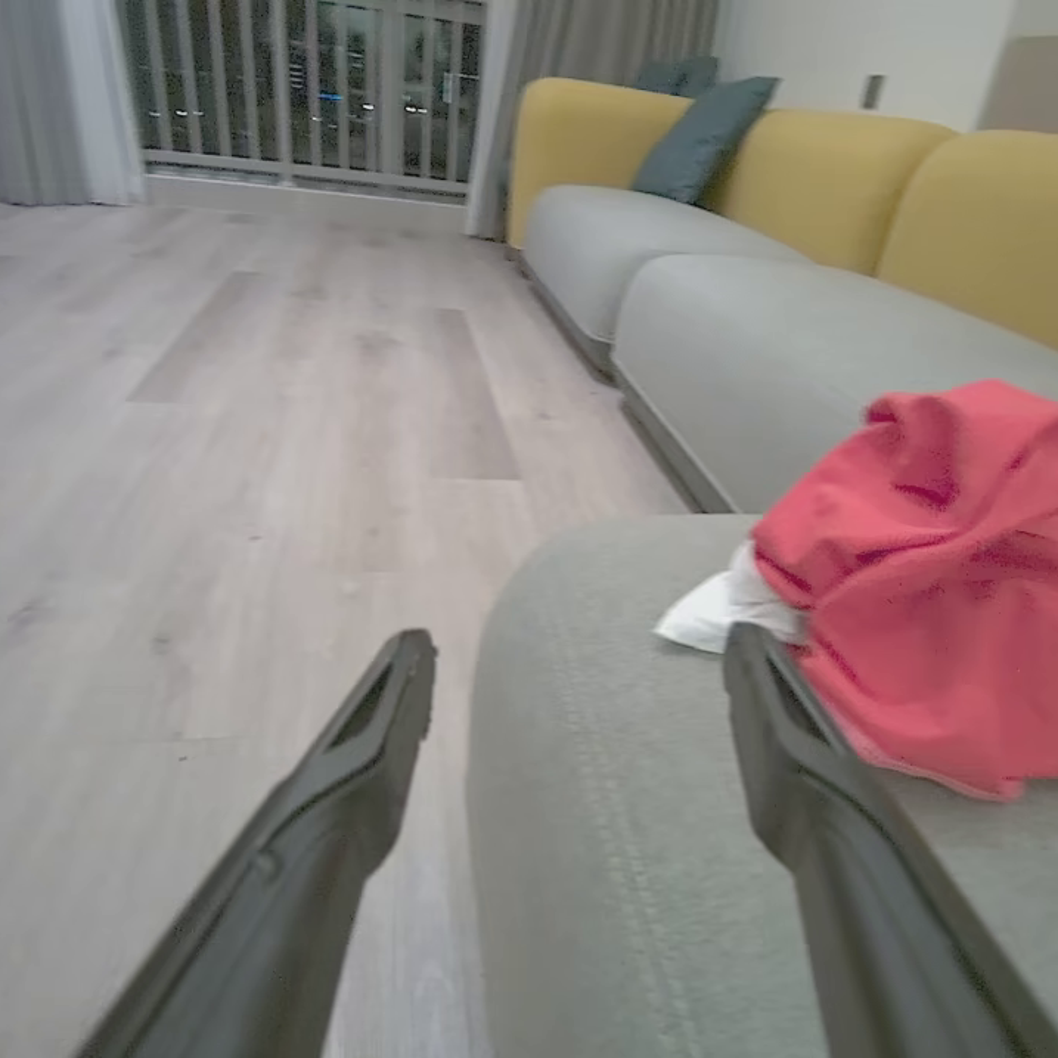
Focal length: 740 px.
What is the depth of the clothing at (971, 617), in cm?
29.4
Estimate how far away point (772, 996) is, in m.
0.227
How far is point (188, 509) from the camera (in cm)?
112.5
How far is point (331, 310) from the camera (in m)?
2.173
